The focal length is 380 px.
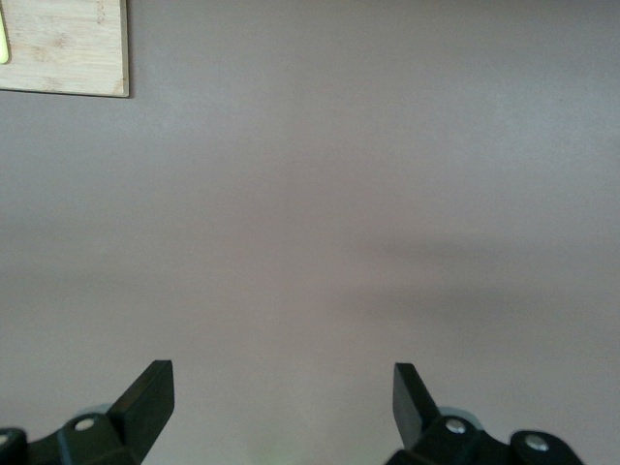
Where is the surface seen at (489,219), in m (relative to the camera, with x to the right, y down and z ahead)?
(0.271, -0.022, 0.570)

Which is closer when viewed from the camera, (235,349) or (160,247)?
(160,247)

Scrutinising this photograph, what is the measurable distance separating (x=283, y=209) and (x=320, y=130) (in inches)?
5.04

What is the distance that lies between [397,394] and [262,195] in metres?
0.45

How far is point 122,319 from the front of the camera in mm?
600

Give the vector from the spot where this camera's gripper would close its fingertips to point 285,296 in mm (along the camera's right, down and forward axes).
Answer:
(-32, 40, 430)

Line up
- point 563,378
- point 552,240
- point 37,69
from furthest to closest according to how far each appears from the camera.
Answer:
1. point 563,378
2. point 552,240
3. point 37,69

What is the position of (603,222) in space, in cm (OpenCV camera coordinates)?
(44.8, -1.8, 57.3)

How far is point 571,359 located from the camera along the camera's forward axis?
2.042 feet

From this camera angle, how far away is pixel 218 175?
553mm

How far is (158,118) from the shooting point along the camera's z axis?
0.54 m

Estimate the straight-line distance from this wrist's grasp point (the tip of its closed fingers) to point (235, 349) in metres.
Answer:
0.48

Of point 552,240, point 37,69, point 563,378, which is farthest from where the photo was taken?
point 563,378

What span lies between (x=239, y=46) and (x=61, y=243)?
0.40 meters

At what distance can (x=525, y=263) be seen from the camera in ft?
1.92

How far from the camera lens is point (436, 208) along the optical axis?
56.6 cm

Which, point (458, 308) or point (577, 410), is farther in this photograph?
point (577, 410)

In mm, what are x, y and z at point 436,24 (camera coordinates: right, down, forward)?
(171, -288, 512)

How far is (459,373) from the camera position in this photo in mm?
626

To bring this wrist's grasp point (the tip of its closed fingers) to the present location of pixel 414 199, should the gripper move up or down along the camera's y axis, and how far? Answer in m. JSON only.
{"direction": "up", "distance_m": 0.112}

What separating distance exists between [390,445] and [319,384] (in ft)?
0.58

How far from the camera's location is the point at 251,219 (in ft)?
1.86

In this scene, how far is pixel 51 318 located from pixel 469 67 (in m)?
0.74

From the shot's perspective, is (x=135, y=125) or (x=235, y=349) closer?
(x=135, y=125)

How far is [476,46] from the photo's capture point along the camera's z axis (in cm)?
51.8

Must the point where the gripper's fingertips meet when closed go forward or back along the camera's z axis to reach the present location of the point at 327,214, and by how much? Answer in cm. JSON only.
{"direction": "forward", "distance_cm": 40.3}

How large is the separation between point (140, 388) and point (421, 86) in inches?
20.70
